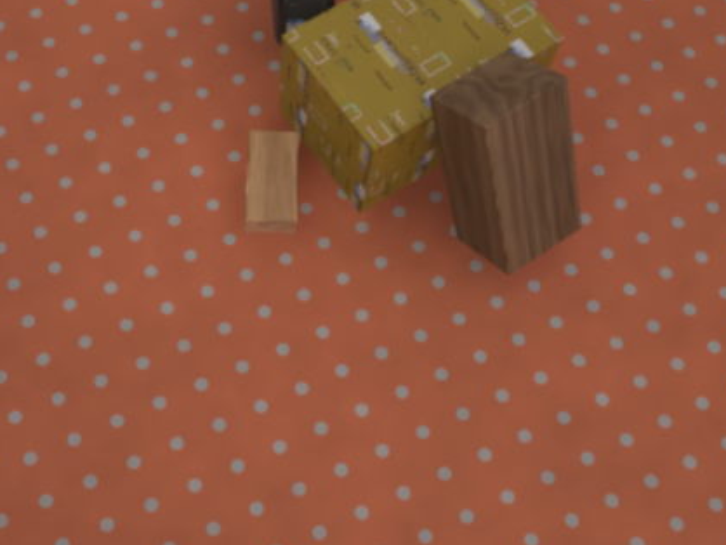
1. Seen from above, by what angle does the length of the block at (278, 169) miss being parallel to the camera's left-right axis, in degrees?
Around 90 deg.
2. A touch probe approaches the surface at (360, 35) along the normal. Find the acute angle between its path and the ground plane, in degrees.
Around 90 deg.
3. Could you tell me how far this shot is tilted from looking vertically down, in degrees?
Around 23 deg.
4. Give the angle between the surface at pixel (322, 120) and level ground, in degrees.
Around 90 deg.
